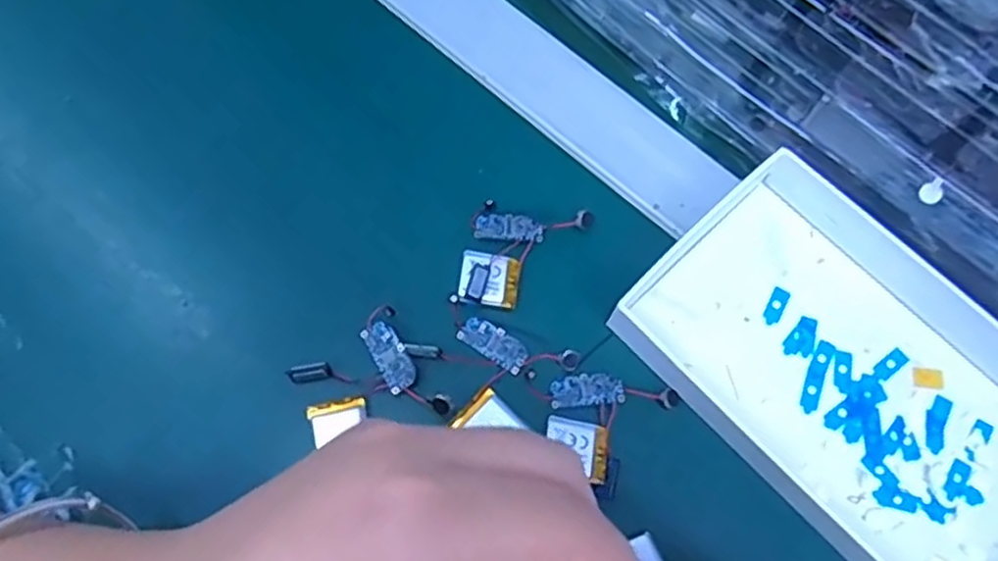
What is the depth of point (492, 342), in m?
0.284
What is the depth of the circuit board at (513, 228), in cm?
30.3
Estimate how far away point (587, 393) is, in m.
0.279
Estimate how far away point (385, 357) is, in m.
0.277
